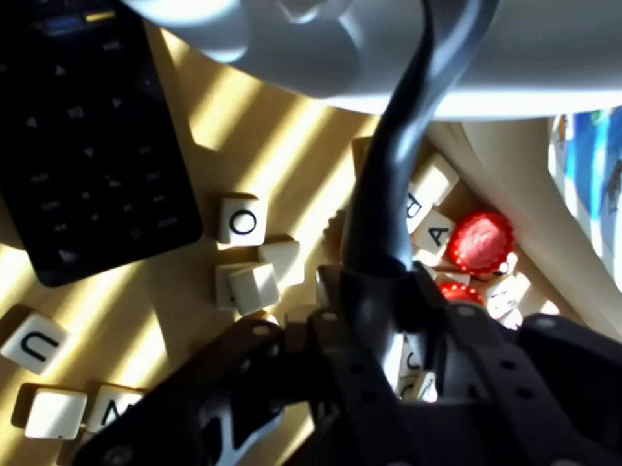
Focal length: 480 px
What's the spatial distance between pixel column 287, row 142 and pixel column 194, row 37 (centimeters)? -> 6.9 cm
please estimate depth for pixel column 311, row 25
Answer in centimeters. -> 13.6 cm
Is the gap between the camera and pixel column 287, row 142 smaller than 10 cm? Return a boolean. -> False
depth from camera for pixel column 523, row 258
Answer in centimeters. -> 26.2 cm
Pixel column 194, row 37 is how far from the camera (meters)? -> 0.132 m
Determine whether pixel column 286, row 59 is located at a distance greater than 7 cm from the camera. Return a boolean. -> True
